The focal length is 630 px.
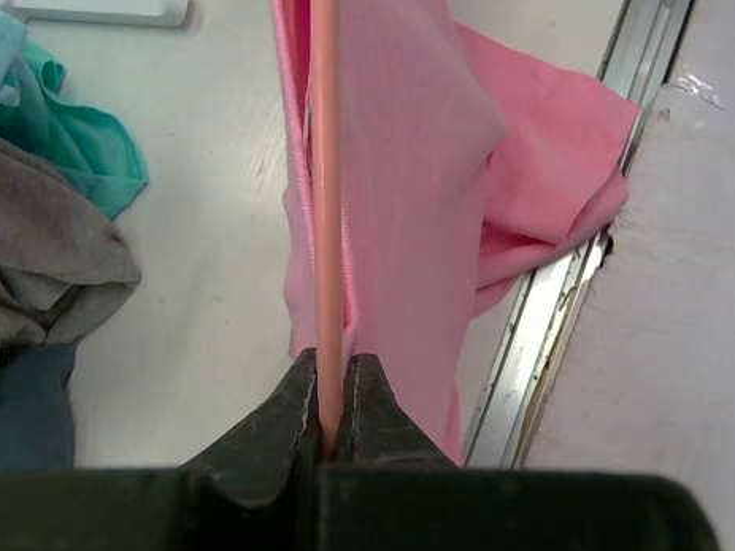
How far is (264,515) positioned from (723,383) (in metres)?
0.406

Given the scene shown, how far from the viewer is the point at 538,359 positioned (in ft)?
1.359

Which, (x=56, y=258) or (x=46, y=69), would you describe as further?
(x=46, y=69)

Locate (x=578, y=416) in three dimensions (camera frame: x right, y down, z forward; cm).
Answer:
(13.6, 9.1, 39.9)

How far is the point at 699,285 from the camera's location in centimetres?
39.9

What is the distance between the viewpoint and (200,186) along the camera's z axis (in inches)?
18.95

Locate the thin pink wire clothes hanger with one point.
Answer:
[326,146]

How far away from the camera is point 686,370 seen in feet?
1.284

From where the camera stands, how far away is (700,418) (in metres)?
0.385

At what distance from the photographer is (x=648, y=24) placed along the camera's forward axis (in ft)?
1.436

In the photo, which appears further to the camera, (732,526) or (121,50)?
(121,50)

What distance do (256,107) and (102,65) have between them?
145 millimetres

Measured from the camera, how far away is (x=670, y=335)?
396 mm

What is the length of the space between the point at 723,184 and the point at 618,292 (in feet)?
0.321

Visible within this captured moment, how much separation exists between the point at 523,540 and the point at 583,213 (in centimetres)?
39.5

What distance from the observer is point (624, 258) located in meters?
0.410

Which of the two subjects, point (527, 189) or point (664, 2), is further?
point (664, 2)

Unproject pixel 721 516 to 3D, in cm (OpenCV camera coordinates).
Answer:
(21.7, 14.8, 37.4)
